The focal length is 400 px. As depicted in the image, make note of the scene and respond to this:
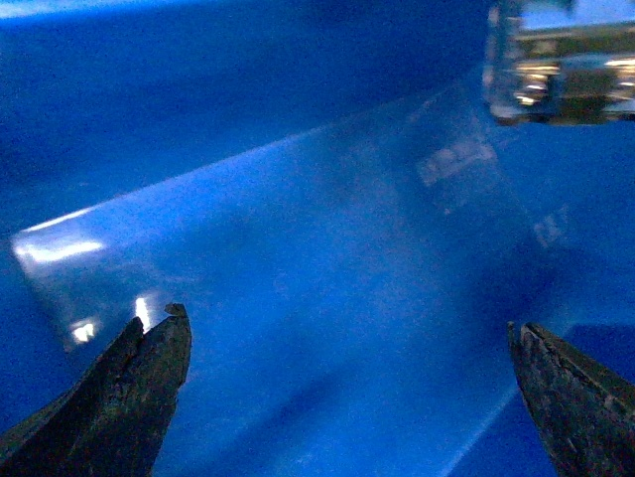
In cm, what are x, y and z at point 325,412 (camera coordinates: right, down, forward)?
(0.6, 13.0, 30.2)

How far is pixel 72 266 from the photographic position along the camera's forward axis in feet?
0.809

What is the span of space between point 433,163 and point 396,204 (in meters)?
0.068

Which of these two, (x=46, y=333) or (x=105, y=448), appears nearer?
(x=105, y=448)

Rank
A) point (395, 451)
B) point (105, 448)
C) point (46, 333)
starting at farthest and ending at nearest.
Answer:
point (395, 451) > point (46, 333) > point (105, 448)

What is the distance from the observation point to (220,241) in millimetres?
297

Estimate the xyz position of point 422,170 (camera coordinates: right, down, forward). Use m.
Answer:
(0.105, -0.073, 0.398)

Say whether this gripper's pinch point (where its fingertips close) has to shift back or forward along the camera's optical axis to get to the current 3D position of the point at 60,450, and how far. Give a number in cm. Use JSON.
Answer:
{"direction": "back", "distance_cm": 4.0}

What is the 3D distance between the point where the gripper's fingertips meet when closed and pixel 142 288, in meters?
0.206

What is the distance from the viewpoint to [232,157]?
1.010ft

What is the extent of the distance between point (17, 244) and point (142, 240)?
0.069 metres

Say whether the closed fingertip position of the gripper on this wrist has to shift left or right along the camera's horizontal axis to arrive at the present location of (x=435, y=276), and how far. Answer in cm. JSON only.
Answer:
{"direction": "right", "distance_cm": 10.6}

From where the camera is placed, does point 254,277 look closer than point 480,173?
Yes

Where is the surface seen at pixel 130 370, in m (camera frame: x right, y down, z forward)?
(-0.037, 0.025, 0.077)

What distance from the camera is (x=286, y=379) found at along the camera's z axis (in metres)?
0.296

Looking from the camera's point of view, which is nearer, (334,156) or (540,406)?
(540,406)

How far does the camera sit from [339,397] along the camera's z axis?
1.020 feet

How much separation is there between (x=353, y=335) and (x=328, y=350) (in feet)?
0.087

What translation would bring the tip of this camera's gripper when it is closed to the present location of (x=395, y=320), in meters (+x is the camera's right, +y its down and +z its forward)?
(0.061, 0.046, 0.252)

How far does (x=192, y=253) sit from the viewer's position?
0.284 m

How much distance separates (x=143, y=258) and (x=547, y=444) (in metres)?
0.250

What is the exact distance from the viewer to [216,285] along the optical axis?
28.8cm

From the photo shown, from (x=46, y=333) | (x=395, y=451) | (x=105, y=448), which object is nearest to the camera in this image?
(x=105, y=448)

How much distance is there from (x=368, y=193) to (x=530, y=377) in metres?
0.282

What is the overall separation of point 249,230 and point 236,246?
1.7 centimetres

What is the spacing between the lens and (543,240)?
43.6 centimetres

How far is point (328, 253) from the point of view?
13.26 inches
